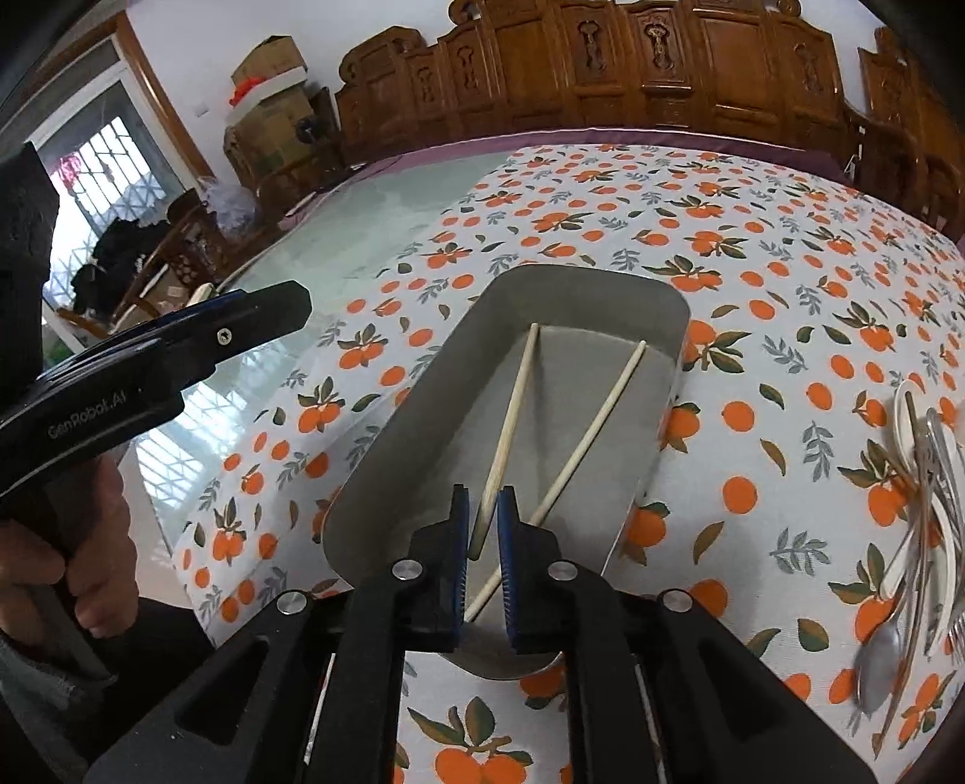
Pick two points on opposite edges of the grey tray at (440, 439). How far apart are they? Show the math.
Real size ≈ 12.9 cm
Edges: (421, 376), (628, 513)
Size in the image = √((628 − 421)² + (513 − 376)²) = 248 px
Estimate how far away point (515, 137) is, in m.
0.985
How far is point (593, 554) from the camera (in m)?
0.164
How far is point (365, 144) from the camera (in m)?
1.433
